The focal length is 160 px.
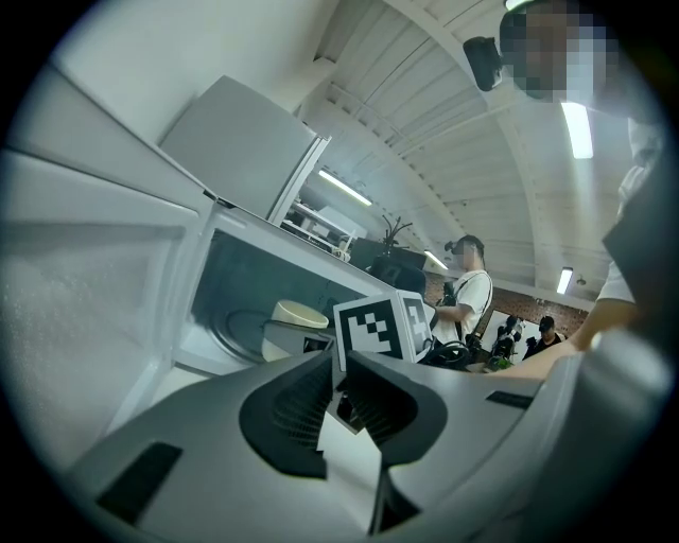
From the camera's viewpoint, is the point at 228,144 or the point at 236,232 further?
the point at 228,144

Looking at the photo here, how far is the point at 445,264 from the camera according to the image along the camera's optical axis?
13.218 feet

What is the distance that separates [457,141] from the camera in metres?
1.329

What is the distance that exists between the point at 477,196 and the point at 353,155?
2.182 metres

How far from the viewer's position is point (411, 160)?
6.687ft

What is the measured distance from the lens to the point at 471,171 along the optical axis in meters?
1.600

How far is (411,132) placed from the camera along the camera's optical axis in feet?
5.087

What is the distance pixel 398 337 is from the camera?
111 millimetres

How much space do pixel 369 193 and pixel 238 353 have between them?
391.0 centimetres

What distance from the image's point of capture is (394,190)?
294.6 centimetres

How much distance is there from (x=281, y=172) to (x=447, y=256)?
4.553 meters

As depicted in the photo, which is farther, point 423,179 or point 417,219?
point 417,219

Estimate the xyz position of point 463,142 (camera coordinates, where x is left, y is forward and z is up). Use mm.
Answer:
(-1440, 1299, 1496)

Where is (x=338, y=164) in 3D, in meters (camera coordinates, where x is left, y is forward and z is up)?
(0.030, 2.915, 2.137)

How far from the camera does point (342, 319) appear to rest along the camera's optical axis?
0.451 ft

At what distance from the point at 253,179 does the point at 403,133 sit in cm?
216.1

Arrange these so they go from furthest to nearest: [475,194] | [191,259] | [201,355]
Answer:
1. [475,194]
2. [201,355]
3. [191,259]

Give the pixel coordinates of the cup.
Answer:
(295, 314)
